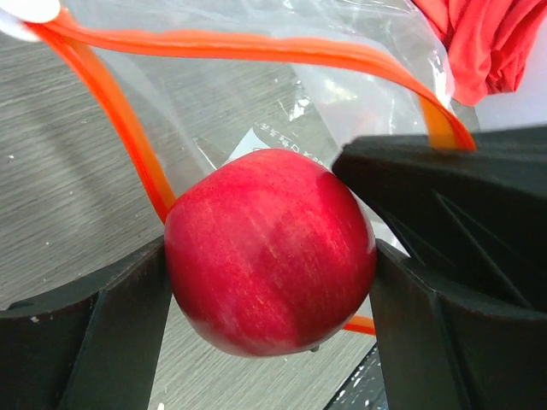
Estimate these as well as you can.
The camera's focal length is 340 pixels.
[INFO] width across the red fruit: 2.7 in
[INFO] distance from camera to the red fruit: 3.9 in
